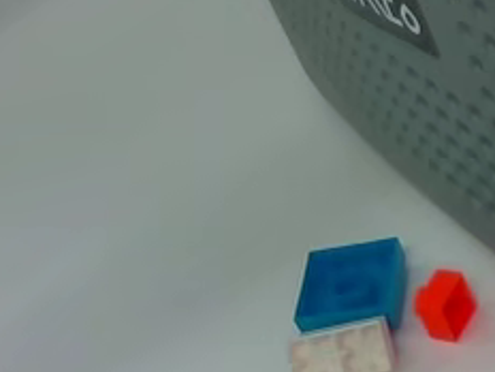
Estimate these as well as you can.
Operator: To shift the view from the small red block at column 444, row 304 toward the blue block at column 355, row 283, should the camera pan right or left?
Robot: Left.
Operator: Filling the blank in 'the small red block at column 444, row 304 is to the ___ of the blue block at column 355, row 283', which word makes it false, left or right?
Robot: Left.
